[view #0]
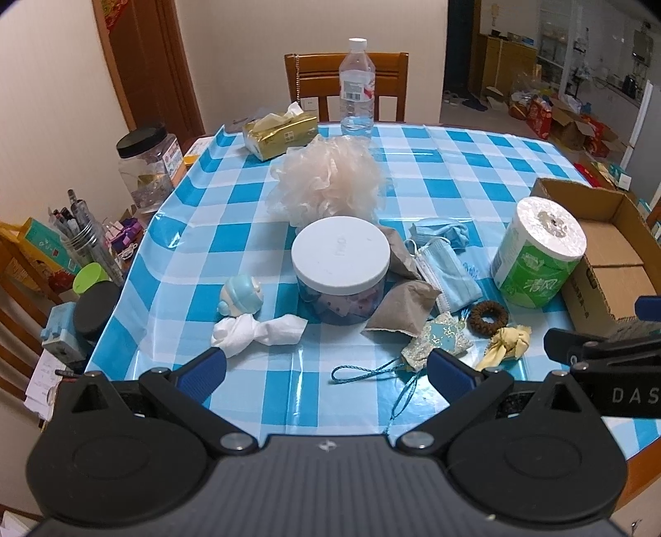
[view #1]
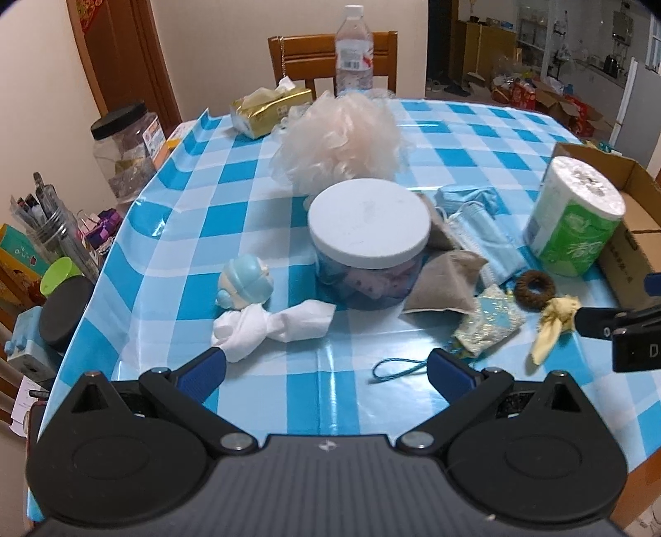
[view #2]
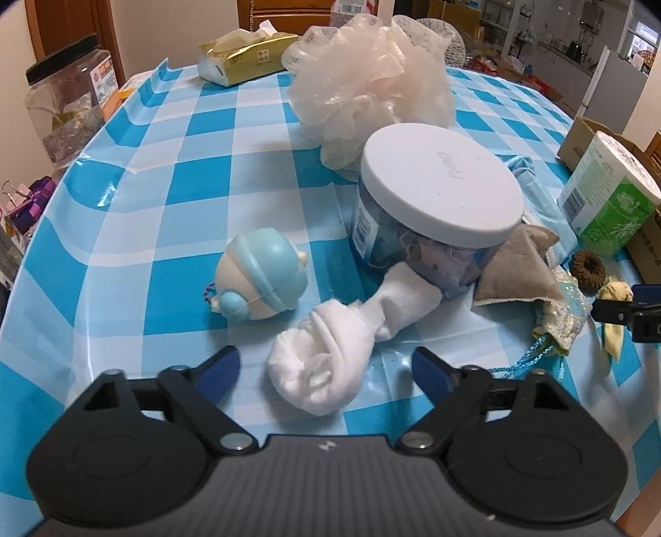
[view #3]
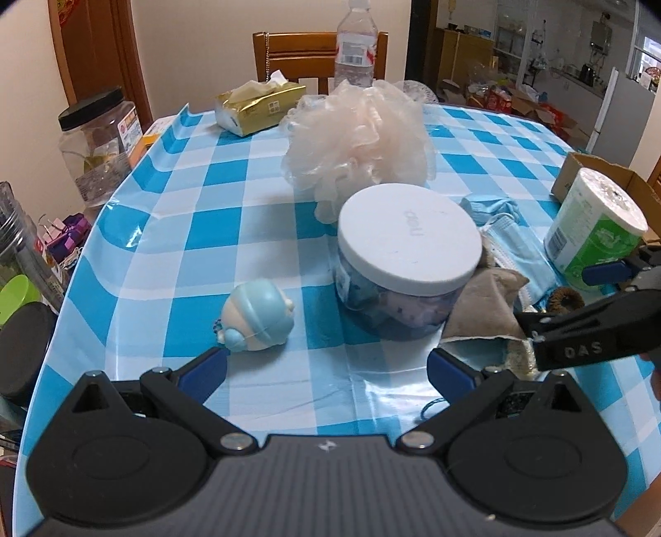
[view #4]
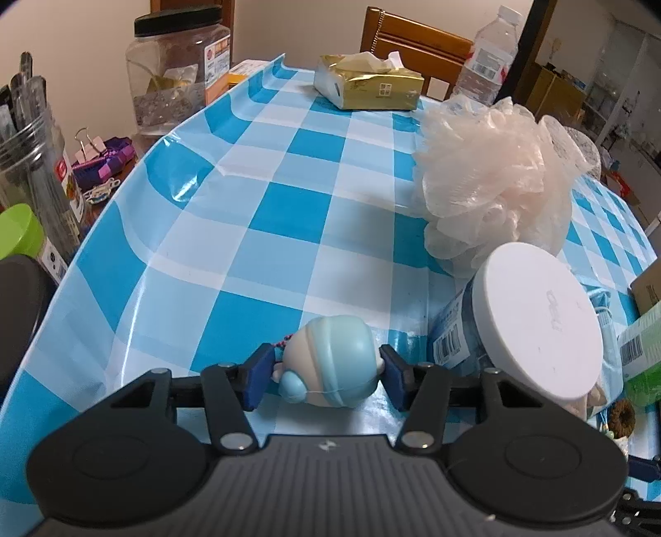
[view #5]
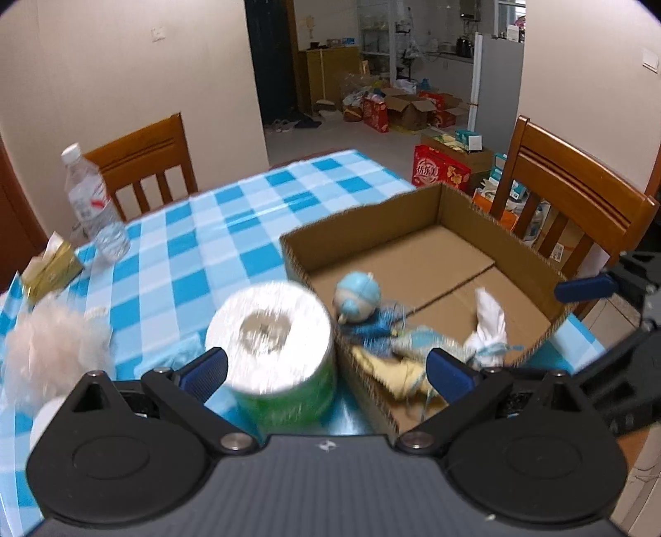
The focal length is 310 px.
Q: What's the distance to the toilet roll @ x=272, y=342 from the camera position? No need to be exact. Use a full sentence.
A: The toilet roll @ x=272, y=342 lies at roughly 21 centimetres from the camera.
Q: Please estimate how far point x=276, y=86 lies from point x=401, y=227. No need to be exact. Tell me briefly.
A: The estimated distance from point x=401, y=227 to point x=276, y=86 is 372 centimetres.
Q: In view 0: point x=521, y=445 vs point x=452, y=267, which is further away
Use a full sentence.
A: Checking point x=521, y=445 against point x=452, y=267, the farther from the camera turns out to be point x=452, y=267.
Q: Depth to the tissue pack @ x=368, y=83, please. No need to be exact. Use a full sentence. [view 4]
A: The distance between the lens and the tissue pack @ x=368, y=83 is 34 centimetres.
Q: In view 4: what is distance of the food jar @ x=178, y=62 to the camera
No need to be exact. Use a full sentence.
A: Relative to the camera, the food jar @ x=178, y=62 sits at a depth of 21 centimetres.
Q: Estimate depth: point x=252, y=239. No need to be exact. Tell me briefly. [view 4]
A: The photo places point x=252, y=239 at a depth of 21 centimetres.
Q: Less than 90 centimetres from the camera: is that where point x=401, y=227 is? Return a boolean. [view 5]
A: true
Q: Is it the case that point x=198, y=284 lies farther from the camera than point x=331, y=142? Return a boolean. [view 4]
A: false
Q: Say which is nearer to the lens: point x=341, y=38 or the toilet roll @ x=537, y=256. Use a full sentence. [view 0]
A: Of point x=341, y=38 and the toilet roll @ x=537, y=256, the shallower in depth is the toilet roll @ x=537, y=256.
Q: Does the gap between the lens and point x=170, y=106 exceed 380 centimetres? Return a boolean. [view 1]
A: false
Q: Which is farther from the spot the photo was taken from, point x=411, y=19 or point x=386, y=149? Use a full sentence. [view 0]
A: Checking point x=411, y=19 against point x=386, y=149, the farther from the camera turns out to be point x=411, y=19.
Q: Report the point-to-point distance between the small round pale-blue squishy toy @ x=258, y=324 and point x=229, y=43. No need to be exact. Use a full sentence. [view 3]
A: The small round pale-blue squishy toy @ x=258, y=324 and point x=229, y=43 are 200 centimetres apart.
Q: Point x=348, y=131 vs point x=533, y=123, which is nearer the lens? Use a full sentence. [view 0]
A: From the camera's viewpoint, the closer of point x=348, y=131 and point x=533, y=123 is point x=348, y=131.
